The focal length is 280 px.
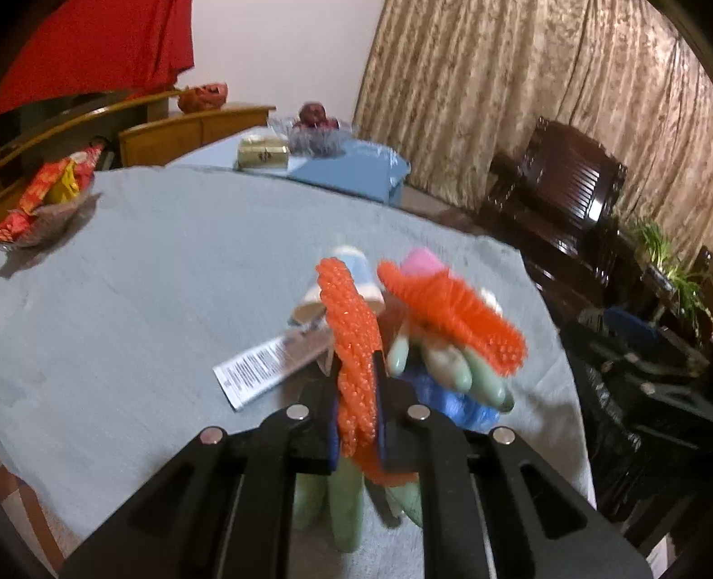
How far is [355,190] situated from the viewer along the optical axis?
55.5 centimetres

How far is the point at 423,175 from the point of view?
217.1cm

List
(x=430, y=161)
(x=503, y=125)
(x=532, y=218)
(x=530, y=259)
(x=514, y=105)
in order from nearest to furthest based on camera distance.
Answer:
1. (x=530, y=259)
2. (x=532, y=218)
3. (x=514, y=105)
4. (x=503, y=125)
5. (x=430, y=161)

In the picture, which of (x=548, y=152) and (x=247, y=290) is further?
(x=548, y=152)

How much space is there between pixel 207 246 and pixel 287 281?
0.128 metres

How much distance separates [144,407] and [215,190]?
1.324 feet

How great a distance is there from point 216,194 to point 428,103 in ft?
6.912

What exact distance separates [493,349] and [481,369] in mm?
41

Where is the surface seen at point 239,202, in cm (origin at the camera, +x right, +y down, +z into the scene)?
(-19.3, -14.5, 41.7)

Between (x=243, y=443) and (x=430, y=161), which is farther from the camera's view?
(x=430, y=161)

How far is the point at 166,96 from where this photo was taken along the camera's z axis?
0.743 meters

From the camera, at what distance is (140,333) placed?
0.204 meters

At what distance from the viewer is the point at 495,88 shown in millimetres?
1475

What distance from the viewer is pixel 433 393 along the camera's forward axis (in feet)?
0.553

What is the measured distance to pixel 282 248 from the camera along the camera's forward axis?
13.44 inches

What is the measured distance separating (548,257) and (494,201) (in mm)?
381

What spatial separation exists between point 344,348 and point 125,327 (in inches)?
9.61

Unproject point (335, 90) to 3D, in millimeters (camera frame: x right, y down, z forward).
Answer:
(-180, -1679, 1911)

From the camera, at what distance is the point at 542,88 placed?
1.213 m

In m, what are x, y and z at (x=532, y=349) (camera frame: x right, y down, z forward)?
(0.209, 0.071, 0.277)

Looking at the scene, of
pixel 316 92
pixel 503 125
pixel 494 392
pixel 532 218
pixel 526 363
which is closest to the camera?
pixel 494 392

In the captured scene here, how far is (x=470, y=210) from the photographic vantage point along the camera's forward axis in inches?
81.31

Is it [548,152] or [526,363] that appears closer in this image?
[526,363]
